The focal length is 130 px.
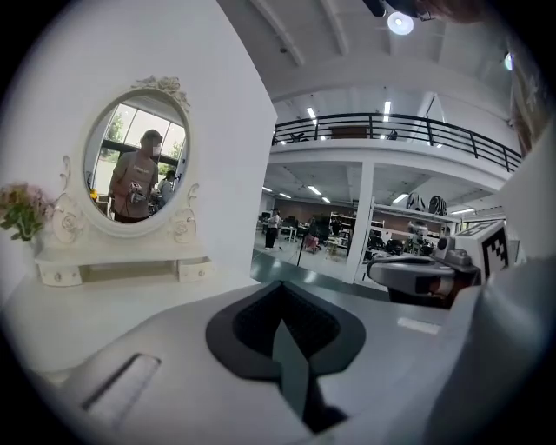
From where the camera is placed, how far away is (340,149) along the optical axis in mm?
2357

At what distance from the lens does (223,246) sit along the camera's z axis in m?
0.848

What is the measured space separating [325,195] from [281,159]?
2.210m

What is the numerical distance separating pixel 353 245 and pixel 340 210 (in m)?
2.568

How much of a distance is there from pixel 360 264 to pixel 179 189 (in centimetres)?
280.3

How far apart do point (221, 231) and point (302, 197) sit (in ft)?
13.459

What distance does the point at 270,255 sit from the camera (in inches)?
130.27

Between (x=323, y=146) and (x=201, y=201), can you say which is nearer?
(x=201, y=201)

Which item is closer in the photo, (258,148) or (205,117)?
(205,117)

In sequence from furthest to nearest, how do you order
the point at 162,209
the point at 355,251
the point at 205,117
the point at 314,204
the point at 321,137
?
the point at 314,204
the point at 321,137
the point at 355,251
the point at 205,117
the point at 162,209

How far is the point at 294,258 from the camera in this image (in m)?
3.600

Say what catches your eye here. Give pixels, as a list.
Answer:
- table (122,265)

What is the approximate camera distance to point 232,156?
778mm

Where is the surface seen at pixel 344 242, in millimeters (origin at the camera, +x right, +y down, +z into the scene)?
(2472, 849, 4676)

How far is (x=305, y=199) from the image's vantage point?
4649mm

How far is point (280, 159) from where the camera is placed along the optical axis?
10.353 feet

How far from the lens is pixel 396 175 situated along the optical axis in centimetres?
236.9

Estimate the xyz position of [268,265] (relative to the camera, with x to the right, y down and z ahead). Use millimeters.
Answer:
(-227, 963, 2667)
